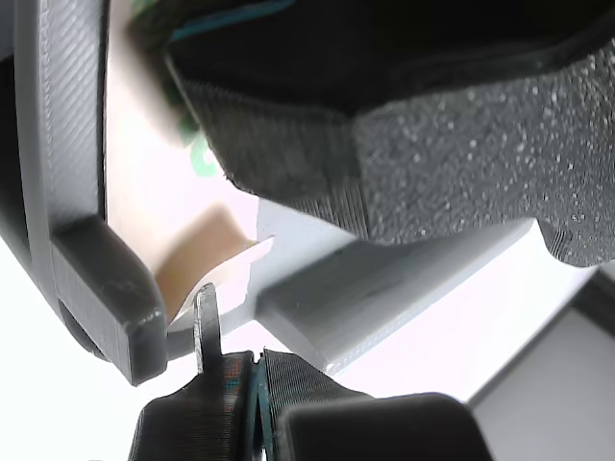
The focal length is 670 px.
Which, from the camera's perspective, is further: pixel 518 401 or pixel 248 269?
pixel 518 401

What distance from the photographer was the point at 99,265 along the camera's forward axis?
0.081 m

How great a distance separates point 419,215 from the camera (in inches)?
3.16

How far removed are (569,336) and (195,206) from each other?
0.925 metres

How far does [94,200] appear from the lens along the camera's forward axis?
0.289 ft

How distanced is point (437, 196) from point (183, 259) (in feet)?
0.165

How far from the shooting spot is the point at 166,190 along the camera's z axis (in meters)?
0.097

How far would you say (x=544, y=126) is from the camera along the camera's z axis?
2.62 inches

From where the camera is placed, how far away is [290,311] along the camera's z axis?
0.438 ft

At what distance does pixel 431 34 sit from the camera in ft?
0.202

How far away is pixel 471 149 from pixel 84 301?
0.053m

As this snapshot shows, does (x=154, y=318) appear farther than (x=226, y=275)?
No

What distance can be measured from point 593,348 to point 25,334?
918mm

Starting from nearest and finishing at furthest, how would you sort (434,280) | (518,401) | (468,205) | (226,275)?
(468,205)
(226,275)
(434,280)
(518,401)

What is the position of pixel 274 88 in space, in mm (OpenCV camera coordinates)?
(-5, -16, 66)

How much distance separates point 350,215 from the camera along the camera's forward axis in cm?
8.0

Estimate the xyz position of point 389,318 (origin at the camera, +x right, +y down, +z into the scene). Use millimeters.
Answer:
(15, 15, 140)
